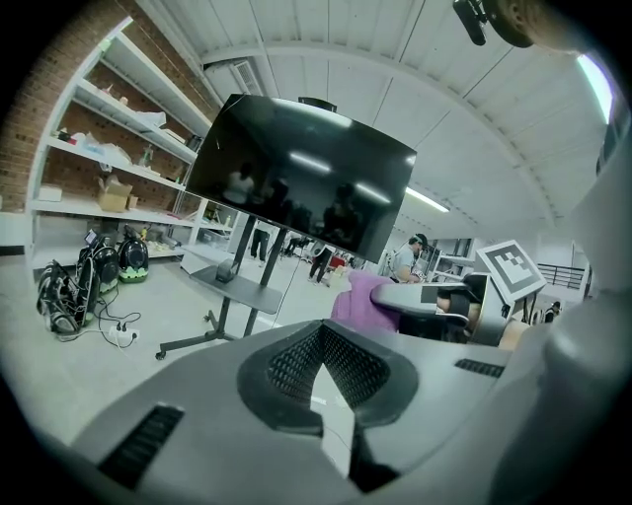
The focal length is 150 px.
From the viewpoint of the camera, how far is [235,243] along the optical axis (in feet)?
10.361

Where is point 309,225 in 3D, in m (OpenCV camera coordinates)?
(-0.042, -0.118, 0.756)

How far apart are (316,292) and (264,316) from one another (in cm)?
161.3

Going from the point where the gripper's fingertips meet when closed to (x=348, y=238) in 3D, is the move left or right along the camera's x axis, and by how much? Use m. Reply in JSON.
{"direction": "right", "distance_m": 0.150}

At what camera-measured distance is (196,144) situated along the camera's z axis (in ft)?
4.244

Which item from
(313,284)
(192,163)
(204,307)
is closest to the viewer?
(204,307)

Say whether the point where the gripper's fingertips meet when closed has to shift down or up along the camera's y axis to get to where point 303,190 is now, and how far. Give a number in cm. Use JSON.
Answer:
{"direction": "up", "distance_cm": 34.8}

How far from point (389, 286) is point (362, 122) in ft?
8.617

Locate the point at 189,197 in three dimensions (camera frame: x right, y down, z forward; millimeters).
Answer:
(-2229, -879, 2044)

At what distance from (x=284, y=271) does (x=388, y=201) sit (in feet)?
10.761

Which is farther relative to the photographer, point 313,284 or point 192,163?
point 313,284

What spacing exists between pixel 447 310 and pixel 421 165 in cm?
301.3

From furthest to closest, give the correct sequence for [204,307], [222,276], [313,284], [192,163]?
1. [313,284]
2. [192,163]
3. [204,307]
4. [222,276]

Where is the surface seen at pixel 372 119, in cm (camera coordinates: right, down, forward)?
(79.2, -185.7, 168.4)

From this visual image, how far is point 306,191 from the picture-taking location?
0.733m

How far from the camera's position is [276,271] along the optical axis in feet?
11.098

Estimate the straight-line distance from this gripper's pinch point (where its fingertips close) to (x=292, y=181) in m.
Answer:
0.744

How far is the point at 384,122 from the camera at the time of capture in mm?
1650

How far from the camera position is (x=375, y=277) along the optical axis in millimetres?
203

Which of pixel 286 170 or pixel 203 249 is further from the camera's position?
pixel 203 249

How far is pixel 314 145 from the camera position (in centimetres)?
69.7

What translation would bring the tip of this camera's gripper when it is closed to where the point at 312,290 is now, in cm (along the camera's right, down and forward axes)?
(-11.8, 83.7, 296.5)

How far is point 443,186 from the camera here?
89.87 inches

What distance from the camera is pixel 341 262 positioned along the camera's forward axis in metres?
4.028

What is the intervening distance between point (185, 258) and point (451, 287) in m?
2.332

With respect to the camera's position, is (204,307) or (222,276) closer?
(222,276)

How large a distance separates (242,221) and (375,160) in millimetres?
3108
